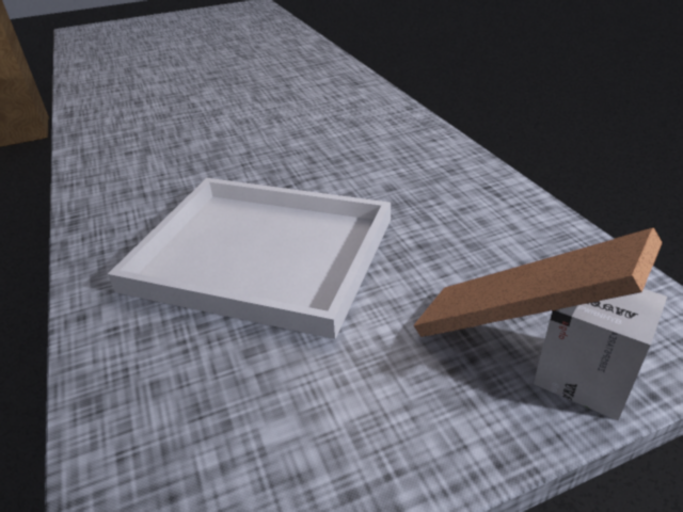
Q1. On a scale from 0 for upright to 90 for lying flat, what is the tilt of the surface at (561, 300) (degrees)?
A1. 0

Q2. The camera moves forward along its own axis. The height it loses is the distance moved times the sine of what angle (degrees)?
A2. 38

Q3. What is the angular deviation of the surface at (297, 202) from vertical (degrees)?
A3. 0

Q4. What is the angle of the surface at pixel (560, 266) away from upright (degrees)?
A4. 51

